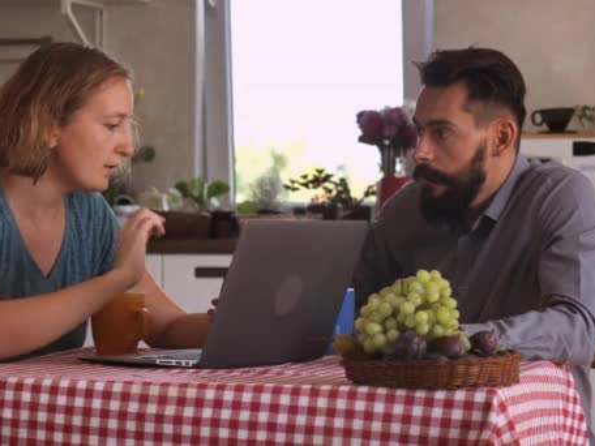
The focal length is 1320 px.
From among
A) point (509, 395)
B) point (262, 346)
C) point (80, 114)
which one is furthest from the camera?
point (80, 114)

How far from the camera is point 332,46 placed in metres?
4.61

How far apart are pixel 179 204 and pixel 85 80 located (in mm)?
2352

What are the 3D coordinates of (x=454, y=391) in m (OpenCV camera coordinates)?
(0.17, 0.18, 1.41)

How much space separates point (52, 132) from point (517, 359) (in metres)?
0.97

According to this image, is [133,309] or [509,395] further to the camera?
[133,309]

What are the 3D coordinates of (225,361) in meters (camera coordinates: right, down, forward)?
(-0.10, 0.18, 1.73)

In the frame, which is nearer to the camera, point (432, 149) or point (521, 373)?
point (521, 373)

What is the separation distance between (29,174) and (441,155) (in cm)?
69

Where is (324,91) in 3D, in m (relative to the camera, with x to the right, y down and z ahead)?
(0.09, -0.46, 4.65)

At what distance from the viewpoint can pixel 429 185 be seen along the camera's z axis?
7.50 ft

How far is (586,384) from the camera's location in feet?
7.00

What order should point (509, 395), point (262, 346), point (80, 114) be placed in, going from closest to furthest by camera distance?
point (509, 395) < point (262, 346) < point (80, 114)

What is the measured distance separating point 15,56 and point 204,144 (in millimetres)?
750

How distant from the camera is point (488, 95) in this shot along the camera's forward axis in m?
2.25

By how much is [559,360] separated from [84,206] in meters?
0.91

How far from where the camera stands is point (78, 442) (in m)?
1.53

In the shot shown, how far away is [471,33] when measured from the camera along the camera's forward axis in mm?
4372

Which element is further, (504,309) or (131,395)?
(504,309)

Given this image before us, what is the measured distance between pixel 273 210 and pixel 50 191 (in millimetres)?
2334

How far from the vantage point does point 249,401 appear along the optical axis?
147cm

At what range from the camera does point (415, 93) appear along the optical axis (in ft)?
14.9

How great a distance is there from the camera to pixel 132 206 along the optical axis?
14.4 feet
